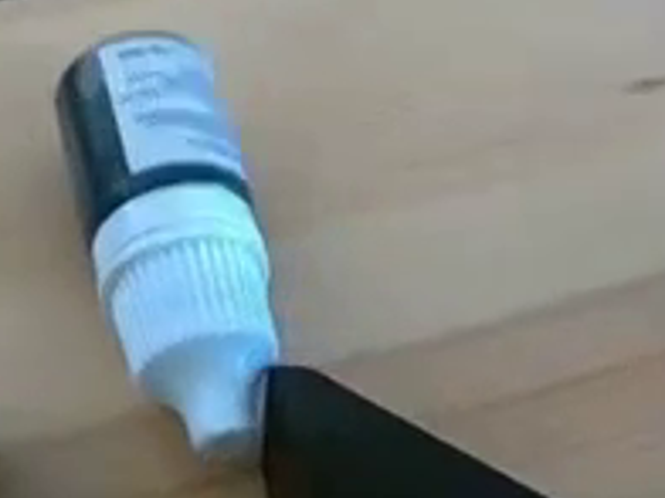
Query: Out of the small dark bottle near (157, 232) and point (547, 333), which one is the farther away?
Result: Point (547, 333)
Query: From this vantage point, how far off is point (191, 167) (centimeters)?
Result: 11.4 centimeters
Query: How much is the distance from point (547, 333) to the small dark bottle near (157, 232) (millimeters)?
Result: 46 millimeters
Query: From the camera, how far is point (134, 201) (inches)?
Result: 4.4 inches
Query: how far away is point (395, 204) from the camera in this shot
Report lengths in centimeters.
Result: 13.8 centimeters
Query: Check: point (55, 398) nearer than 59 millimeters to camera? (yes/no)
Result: No
